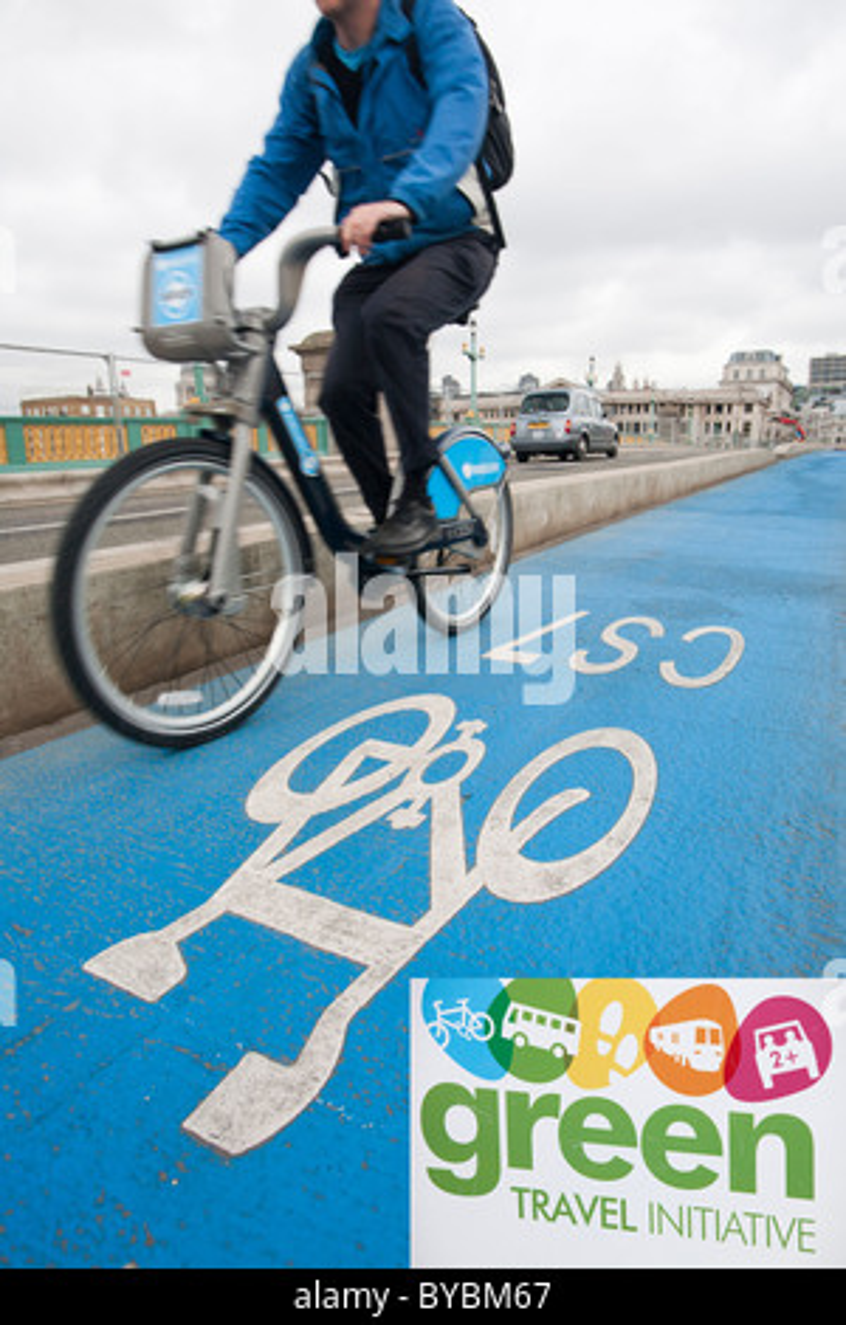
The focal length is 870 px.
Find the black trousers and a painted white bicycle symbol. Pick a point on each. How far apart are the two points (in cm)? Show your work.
Black trousers: pixel (396, 353), depth: about 202.8 cm
Painted white bicycle symbol: pixel (362, 931), depth: about 131.5 cm
Difference in the image plane: about 113.1 cm
Depth difference = 202.8 - 131.5 = 71.3 cm
Total distance = sqrt(difference in the image plane^2 + depth difference^2) = sqrt(113.1^2 + 71.3^2) = 133.7 cm
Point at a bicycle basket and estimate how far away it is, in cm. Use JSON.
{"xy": [190, 300], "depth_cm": 176.1}
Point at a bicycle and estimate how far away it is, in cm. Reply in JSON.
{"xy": [238, 522], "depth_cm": 188.4}
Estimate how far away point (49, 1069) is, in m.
1.10
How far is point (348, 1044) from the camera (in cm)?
113.4
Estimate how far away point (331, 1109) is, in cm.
106.6
